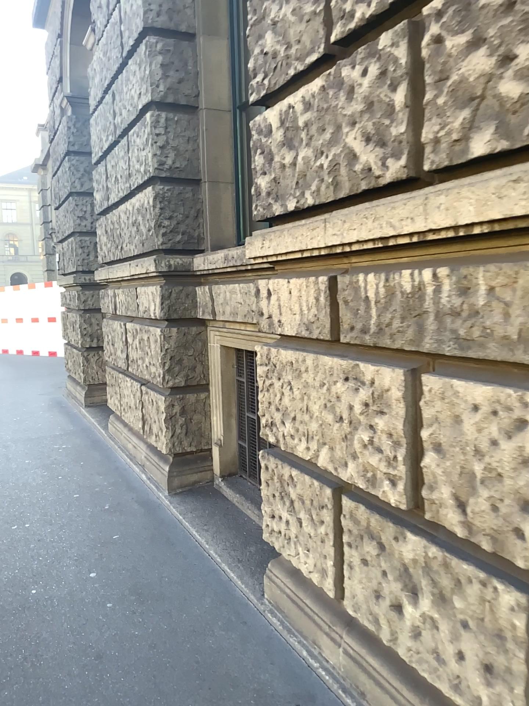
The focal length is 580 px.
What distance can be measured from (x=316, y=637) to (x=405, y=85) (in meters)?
2.09

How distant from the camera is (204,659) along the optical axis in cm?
247

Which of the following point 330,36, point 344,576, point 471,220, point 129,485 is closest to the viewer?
point 471,220

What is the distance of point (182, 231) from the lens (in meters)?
4.28

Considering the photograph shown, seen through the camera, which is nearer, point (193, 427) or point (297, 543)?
point (297, 543)

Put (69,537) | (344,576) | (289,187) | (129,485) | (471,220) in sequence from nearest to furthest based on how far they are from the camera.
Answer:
1. (471,220)
2. (344,576)
3. (289,187)
4. (69,537)
5. (129,485)

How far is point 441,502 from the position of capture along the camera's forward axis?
1.69 metres

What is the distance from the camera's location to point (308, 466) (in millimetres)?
2389

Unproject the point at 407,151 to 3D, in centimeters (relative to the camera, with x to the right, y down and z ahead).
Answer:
(42, -57, 172)

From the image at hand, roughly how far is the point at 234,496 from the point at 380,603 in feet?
7.03

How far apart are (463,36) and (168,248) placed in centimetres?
301

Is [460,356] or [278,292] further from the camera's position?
[278,292]

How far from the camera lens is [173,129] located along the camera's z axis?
425 cm

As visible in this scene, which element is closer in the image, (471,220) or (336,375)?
(471,220)

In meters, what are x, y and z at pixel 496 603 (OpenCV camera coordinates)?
(0.60, 0.67, 1.51)

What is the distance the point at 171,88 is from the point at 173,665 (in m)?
3.69

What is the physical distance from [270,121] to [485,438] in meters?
1.63

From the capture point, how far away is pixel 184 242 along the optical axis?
430cm

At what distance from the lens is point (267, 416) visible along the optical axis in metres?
2.66

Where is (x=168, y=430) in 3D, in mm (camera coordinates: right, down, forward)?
(-731, 652, 4488)

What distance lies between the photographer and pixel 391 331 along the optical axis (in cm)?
186

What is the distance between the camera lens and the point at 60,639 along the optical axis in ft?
8.72

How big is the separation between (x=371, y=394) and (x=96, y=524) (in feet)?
8.81
